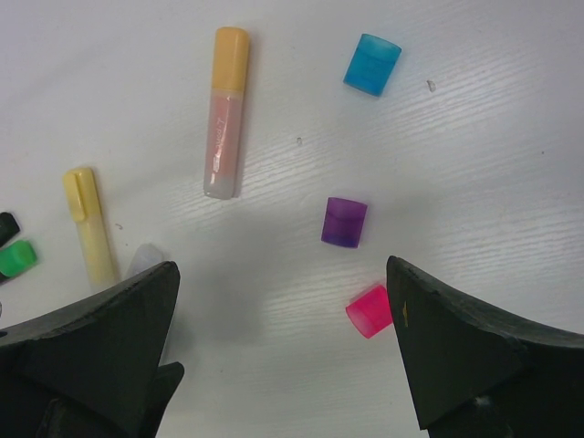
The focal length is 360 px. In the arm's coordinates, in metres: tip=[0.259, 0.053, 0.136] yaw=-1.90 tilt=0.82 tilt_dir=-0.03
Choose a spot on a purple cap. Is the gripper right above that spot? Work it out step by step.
Purple cap: pixel (345, 214)
Going straight down, the gripper lands at: (331, 235)
Offset right in the picture ≈ 0.009 m
Offset up in the picture ≈ 0.014 m
Picture right, in the arm's axes = (cos(yaw), sin(yaw)) = (cos(-1.90), sin(-1.90)) = (-0.323, -0.946)
Picture up, in the arm's axes = (-sin(yaw), cos(yaw)) = (0.946, -0.323)
Move = offset right × picture right + offset up × picture up = 0.009 × (-0.323, -0.946) + 0.014 × (0.946, -0.323) = (0.010, -0.013) m
Target = tip + move = (0.259, 0.053) + (0.010, -0.013) = (0.269, 0.040) m
Distance to move = √(0.010² + (-0.013)²) = 0.016 m
Lined up (within 0.02 m)? 0.016 < 0.02, so yes
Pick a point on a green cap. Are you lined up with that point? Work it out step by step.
Green cap: pixel (19, 255)
Going straight down, the gripper lands at: (331, 235)
Offset right in the picture ≈ -0.295 m
Offset up in the picture ≈ -0.029 m
Picture right, in the arm's axes = (cos(yaw), sin(yaw)) = (cos(-1.90), sin(-1.90)) = (-0.323, -0.946)
Picture up, in the arm's axes = (-sin(yaw), cos(yaw)) = (0.946, -0.323)
Move = offset right × picture right + offset up × picture up = -0.295 × (-0.323, -0.946) + (-0.029) × (0.946, -0.323) = (0.068, 0.288) m
Target = tip + move = (0.259, 0.053) + (0.068, 0.288) = (0.327, 0.341) m
Distance to move = √(0.068² + 0.288²) = 0.296 m
Lined up (within 0.02 m)? 0.296 ≥ 0.02, so no
